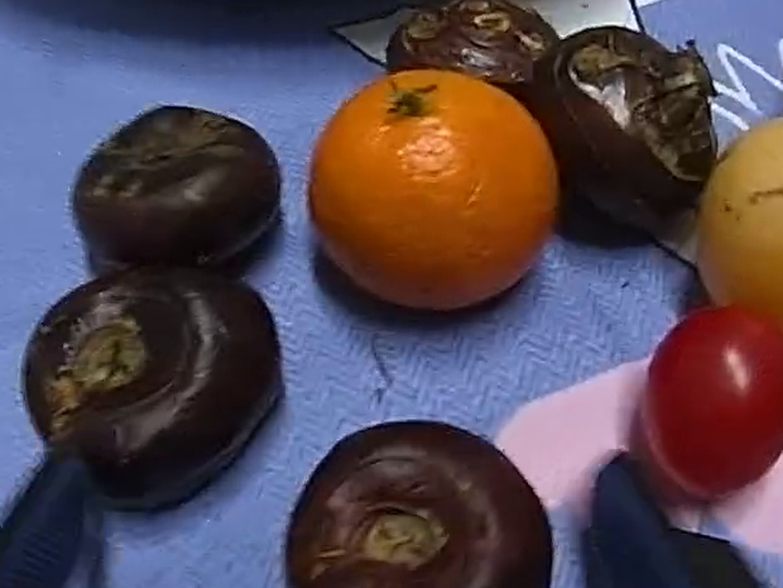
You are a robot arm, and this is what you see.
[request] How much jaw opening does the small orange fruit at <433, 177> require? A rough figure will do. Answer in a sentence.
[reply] A grasp on the small orange fruit at <433, 177> requires a jaw opening of about 43 millimetres.
